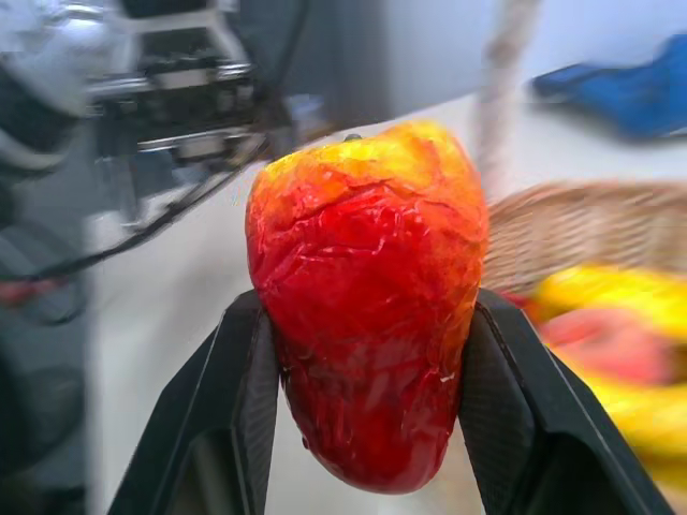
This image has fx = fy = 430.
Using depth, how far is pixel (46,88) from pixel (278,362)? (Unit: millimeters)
252mm
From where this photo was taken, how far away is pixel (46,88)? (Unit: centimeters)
24.2cm
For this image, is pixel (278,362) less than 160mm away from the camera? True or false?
True
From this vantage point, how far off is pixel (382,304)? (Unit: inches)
2.7in
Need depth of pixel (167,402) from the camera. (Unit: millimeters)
63mm
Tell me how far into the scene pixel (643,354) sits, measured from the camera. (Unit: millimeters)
189mm
